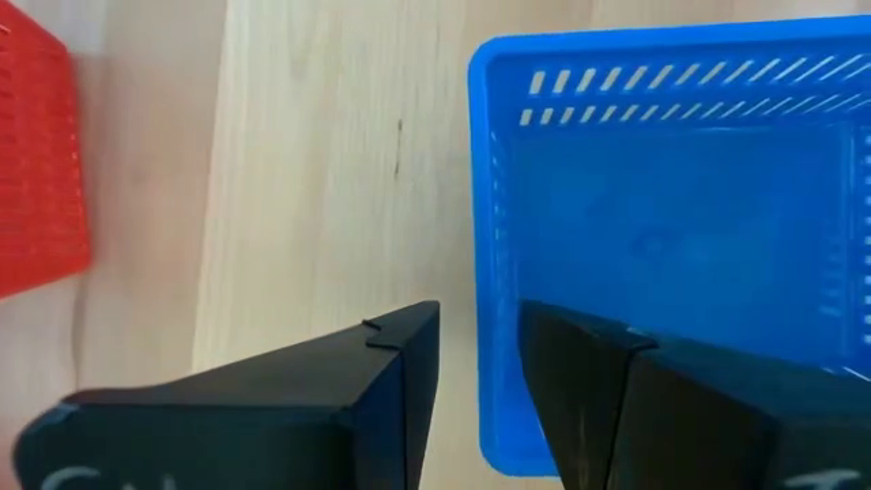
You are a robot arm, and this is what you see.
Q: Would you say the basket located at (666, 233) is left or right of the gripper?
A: right
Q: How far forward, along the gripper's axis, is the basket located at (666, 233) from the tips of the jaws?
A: 7.5 centimeters
